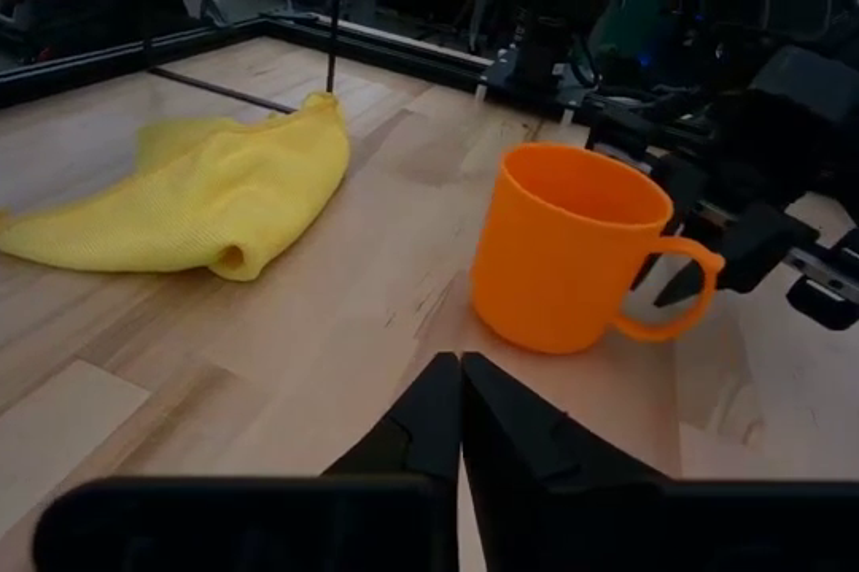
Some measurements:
I'm trying to aim at the yellow cloth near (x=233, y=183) — tell me the sideways and up/down shift.
=> left by 12.3 cm and up by 1.0 cm
sideways offset the orange mug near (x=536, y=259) vs gripper
=> right by 4.8 cm
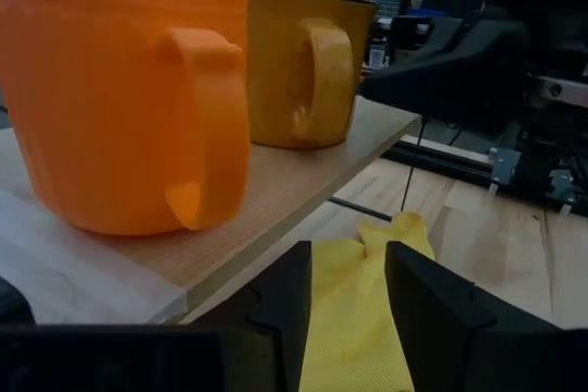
I'm trying to aim at the amber mug near (x=307, y=33) — tell me the sideways and up/down shift.
=> left by 2.0 cm and up by 7.7 cm
sideways offset the orange mug near (x=121, y=70) vs gripper
=> left by 7.0 cm
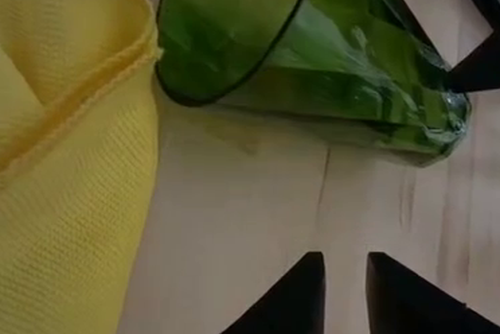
I'm trying to aim at the yellow cloth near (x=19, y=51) — tell me the sideways and up/down shift.
=> left by 8.4 cm and up by 5.3 cm
